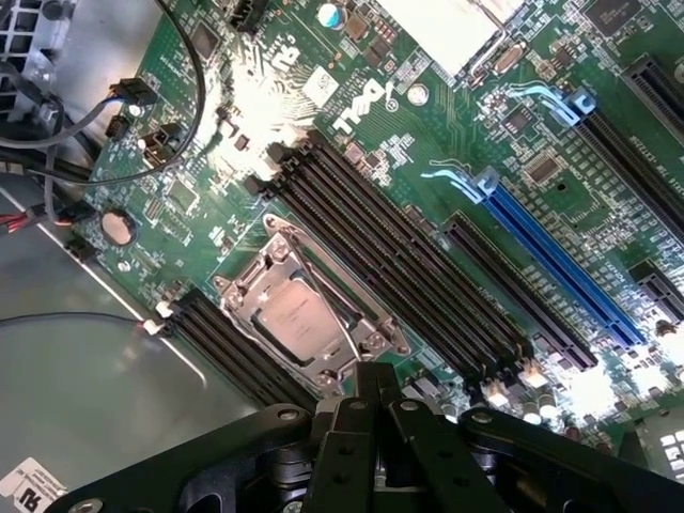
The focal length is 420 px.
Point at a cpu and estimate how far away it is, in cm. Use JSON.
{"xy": [296, 321], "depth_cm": 22.9}
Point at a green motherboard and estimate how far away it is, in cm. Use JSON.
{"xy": [214, 214], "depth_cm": 22.7}
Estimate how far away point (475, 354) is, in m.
0.206
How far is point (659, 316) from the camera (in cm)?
17.5
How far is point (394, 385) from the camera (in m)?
0.134
